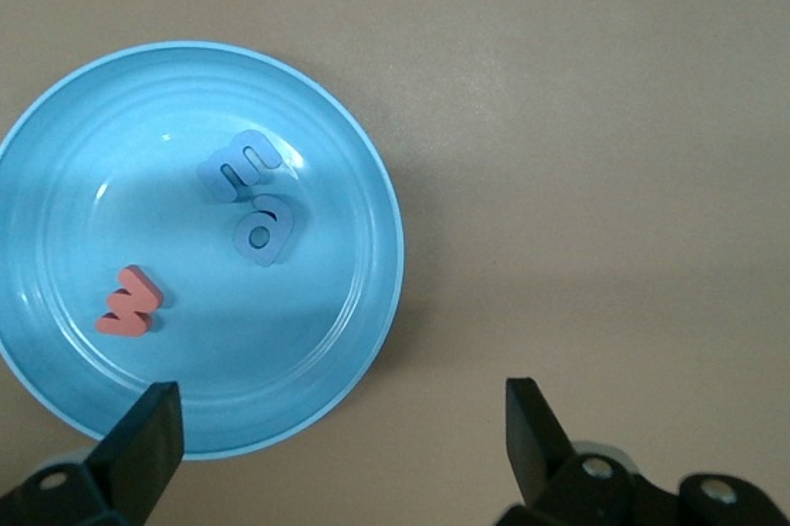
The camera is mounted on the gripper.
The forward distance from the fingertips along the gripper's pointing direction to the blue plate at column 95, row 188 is 114 mm.
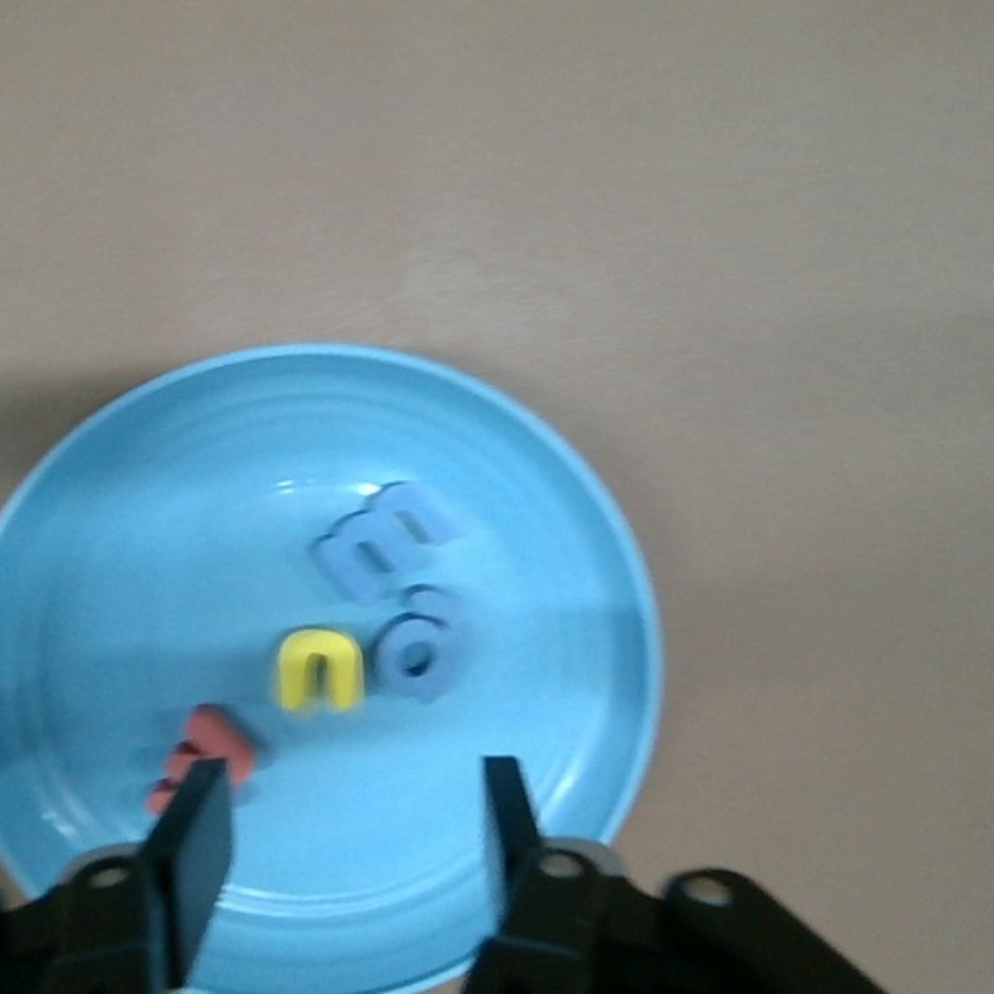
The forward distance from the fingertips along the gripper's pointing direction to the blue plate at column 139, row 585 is 76 mm.
